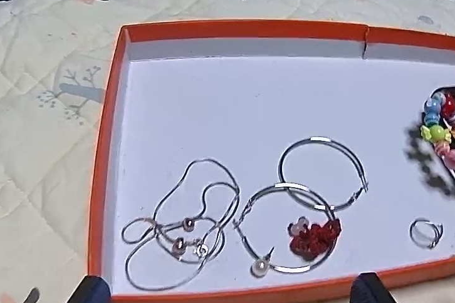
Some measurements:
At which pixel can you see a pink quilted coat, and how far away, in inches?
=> I'd need a view that shows the pink quilted coat, and this one doesn't.
Point to a shallow orange-rimmed tray.
=> (291, 296)
